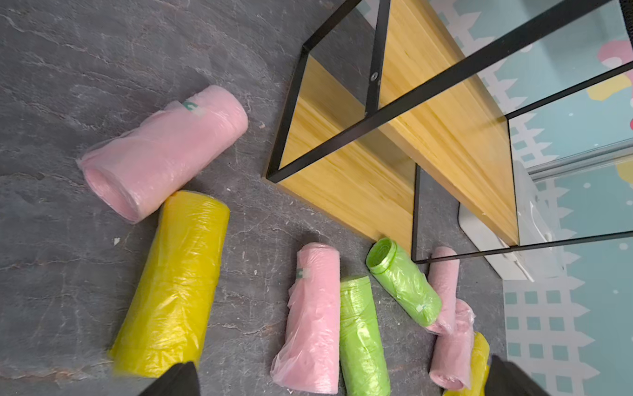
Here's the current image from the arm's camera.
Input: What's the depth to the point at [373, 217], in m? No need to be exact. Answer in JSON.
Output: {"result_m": 0.47}
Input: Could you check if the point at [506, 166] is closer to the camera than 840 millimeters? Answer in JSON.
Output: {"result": true}
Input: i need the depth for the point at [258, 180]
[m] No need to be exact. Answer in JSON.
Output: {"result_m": 0.36}
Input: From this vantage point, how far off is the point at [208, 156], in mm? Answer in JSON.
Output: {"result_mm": 288}
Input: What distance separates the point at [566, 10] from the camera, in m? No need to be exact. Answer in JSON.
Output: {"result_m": 0.15}
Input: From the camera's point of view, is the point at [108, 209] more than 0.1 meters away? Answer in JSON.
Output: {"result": true}
